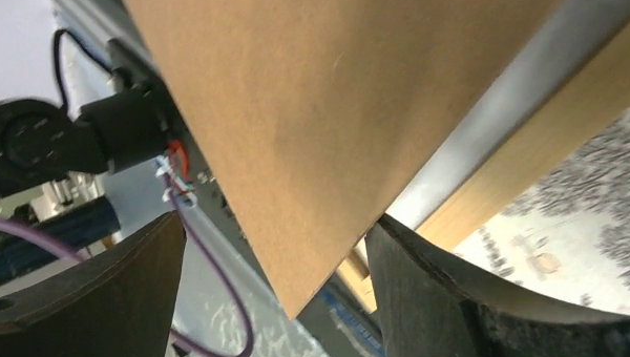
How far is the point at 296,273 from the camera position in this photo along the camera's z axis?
0.682ft

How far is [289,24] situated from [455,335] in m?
0.122

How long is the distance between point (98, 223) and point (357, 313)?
23.10 inches

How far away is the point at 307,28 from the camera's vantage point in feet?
0.512

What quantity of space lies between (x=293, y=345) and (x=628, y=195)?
297mm

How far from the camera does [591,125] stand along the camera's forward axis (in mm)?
142

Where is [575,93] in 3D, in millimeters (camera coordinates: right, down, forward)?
(78, -25, 142)

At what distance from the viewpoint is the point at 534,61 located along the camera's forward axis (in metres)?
0.148

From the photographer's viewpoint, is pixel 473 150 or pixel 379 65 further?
pixel 473 150

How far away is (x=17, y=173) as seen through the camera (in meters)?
0.299

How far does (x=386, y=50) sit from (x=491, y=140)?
61 millimetres

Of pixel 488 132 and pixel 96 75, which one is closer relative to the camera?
pixel 488 132

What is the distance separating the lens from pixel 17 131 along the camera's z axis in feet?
0.967

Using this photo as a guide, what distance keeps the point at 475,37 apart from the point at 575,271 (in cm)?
10.1

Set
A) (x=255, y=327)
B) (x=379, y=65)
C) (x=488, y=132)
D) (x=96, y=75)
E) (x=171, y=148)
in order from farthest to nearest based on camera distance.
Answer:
(x=96, y=75), (x=255, y=327), (x=171, y=148), (x=488, y=132), (x=379, y=65)

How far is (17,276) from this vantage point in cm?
65.8

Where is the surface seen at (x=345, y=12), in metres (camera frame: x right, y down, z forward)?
(0.009, -0.052, 0.141)

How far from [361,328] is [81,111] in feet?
0.858

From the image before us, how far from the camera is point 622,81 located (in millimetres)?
132

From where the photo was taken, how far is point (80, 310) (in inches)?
2.78

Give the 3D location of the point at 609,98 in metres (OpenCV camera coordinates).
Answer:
(0.084, -0.023, 0.136)

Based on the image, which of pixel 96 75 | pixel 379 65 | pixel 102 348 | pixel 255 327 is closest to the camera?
pixel 102 348
